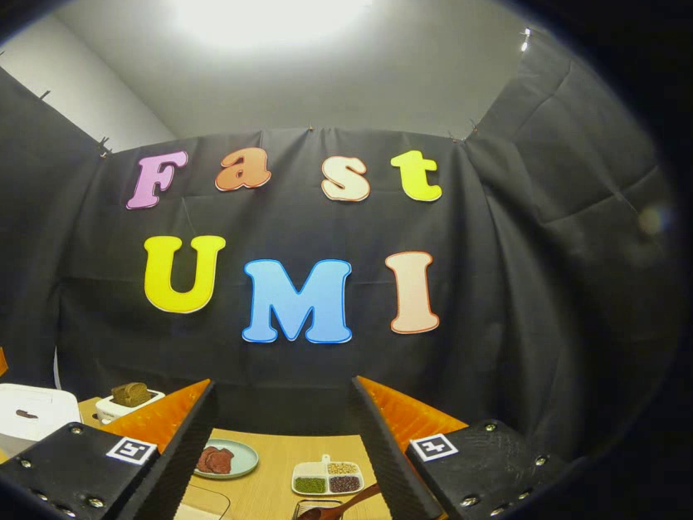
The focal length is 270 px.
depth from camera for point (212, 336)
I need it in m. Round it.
0.77 m.
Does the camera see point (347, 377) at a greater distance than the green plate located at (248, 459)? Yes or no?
Yes.
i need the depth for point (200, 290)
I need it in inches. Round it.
32 in.
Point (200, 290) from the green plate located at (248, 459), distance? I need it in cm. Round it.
65 cm.
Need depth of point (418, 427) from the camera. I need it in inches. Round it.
4 in.
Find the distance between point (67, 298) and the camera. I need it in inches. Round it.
26 in.
